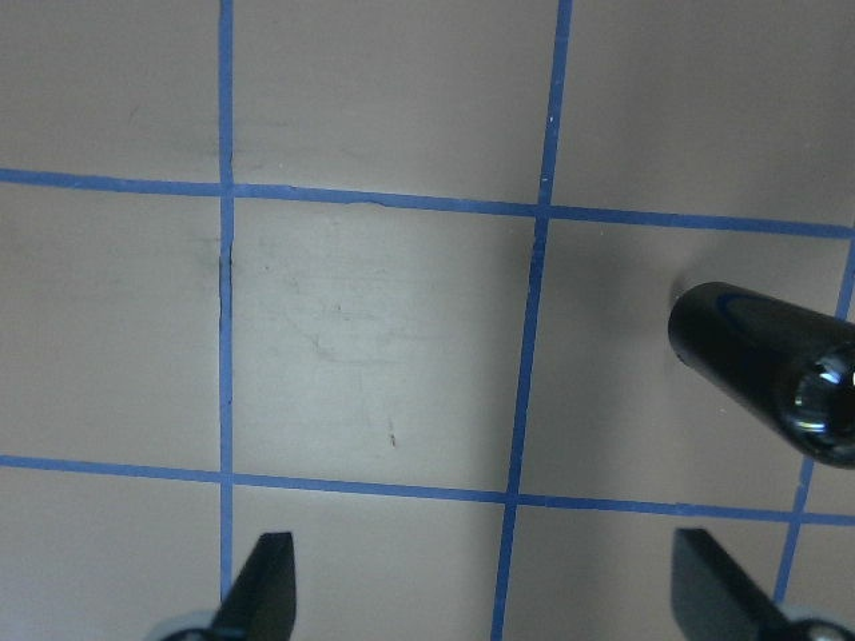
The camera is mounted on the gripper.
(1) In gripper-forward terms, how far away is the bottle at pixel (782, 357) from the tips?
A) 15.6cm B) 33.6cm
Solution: A
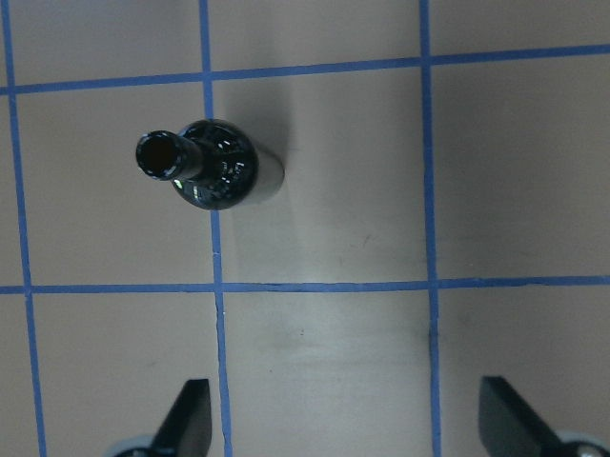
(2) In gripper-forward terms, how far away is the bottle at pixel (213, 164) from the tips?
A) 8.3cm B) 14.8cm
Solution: B
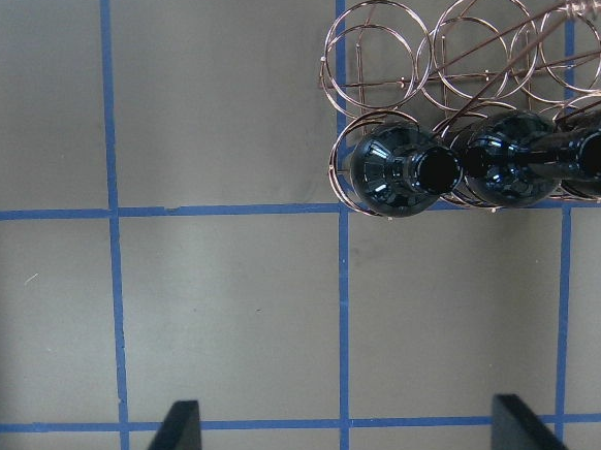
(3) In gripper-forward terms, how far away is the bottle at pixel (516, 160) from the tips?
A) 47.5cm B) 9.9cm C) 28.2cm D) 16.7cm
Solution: D
